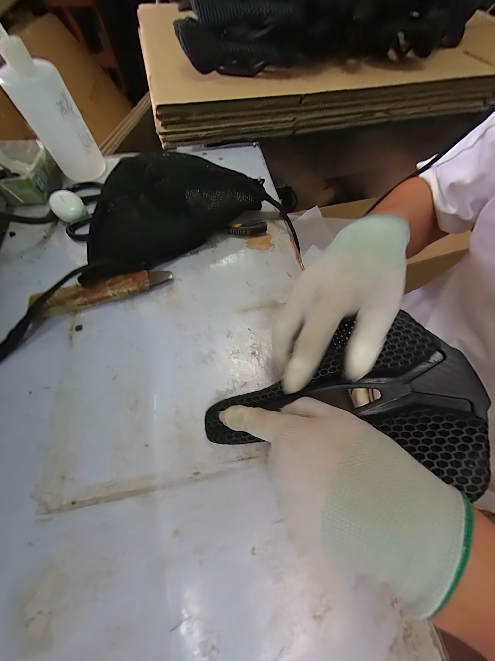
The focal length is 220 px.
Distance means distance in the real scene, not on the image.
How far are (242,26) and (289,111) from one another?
167 millimetres

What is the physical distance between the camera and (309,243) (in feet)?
2.967

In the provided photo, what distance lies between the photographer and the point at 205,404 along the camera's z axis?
0.824 ft

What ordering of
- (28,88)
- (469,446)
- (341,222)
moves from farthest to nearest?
(341,222) > (28,88) > (469,446)

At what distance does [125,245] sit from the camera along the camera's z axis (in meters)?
0.326

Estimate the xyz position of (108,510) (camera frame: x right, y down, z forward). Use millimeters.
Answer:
(-135, 174, 210)

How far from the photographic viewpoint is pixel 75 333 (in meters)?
0.287

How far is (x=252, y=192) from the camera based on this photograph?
34.5 cm

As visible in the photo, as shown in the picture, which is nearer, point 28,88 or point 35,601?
point 35,601

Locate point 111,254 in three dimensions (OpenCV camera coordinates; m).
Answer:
(-0.196, -0.109, 0.312)

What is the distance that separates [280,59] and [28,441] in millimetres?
787

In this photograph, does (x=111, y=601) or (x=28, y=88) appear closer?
(x=111, y=601)

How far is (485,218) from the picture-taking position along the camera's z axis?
23.3cm

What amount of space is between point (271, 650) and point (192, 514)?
11.2 centimetres

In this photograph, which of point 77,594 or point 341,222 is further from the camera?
point 341,222

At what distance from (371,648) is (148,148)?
121.1 cm

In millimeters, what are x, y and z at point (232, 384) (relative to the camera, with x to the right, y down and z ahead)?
(-18, 64, 260)

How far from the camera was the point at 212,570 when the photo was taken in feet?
0.626

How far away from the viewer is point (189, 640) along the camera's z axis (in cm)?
17.3

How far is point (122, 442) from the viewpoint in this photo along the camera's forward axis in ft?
0.768

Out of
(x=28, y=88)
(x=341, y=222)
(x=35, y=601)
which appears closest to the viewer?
(x=35, y=601)

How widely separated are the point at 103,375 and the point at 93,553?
0.165 meters

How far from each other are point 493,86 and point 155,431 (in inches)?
39.30
